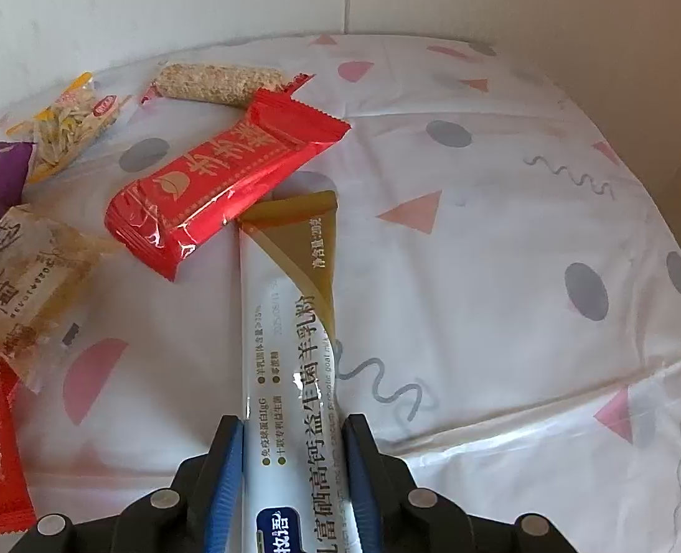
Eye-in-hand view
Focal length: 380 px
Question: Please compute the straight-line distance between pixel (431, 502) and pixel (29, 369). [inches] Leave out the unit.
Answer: 5.9

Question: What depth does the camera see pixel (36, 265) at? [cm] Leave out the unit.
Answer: 12.6

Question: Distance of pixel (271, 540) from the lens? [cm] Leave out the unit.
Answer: 9.3

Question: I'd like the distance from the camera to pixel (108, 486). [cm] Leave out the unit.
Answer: 10.1

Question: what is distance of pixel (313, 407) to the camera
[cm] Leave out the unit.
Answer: 11.8

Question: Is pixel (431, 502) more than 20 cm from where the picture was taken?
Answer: no

